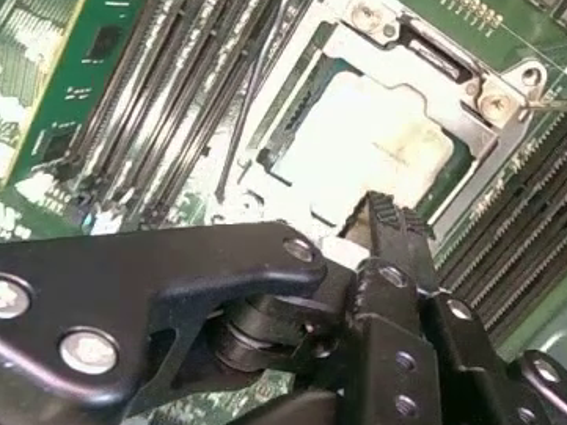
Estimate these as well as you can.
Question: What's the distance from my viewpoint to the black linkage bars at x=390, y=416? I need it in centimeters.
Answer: approx. 7.6cm

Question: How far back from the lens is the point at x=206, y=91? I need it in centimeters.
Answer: approx. 19.6cm

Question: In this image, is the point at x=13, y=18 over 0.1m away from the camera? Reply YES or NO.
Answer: YES

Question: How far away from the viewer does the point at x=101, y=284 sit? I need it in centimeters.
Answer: approx. 8.2cm

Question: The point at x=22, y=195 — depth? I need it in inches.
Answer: approx. 8.7in

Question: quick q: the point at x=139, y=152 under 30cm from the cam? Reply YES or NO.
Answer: YES

